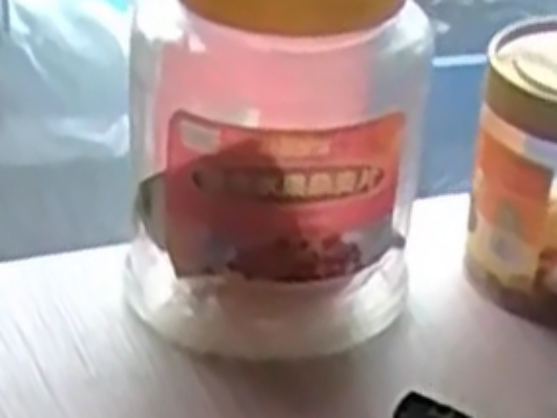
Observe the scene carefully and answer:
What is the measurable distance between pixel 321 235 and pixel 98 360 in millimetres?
105

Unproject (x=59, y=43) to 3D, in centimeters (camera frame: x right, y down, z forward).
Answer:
(-17.5, -13.2, 114.9)

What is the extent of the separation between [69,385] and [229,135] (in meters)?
0.117

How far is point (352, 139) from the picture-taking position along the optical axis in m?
0.537

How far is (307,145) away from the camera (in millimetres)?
528

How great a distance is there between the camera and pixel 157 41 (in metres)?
0.574

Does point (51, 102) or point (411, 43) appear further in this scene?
point (51, 102)

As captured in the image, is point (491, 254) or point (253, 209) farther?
point (491, 254)

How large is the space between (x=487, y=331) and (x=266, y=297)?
10.4 cm

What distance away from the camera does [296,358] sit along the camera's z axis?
58.6cm

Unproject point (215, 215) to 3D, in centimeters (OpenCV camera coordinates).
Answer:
(-2.4, 0.3, 54.7)

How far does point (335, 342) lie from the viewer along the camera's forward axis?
59.2cm

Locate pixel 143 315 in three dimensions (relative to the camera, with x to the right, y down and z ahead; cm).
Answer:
(-5.7, 4.5, 60.7)

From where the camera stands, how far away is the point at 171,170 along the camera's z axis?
54.9 cm

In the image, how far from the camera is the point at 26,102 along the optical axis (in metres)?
1.108

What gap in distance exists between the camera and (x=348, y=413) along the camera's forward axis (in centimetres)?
56.4

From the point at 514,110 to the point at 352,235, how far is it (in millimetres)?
90

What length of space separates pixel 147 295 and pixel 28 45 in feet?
1.761

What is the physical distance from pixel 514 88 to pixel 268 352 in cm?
14.6

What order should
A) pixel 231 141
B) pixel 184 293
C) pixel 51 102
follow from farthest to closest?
pixel 51 102 > pixel 184 293 > pixel 231 141

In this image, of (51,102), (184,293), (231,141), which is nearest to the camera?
(231,141)

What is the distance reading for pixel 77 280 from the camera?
0.621m

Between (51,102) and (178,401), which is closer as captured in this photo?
(178,401)
